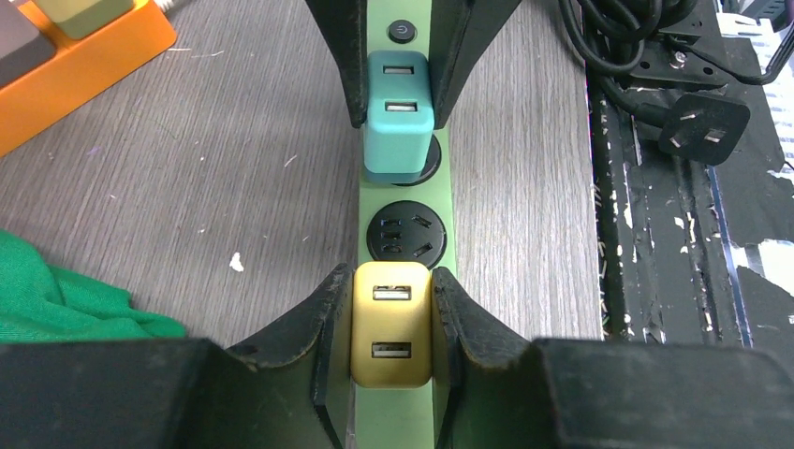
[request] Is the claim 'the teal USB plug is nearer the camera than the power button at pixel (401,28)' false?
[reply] no
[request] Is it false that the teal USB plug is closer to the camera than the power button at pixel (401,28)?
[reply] no
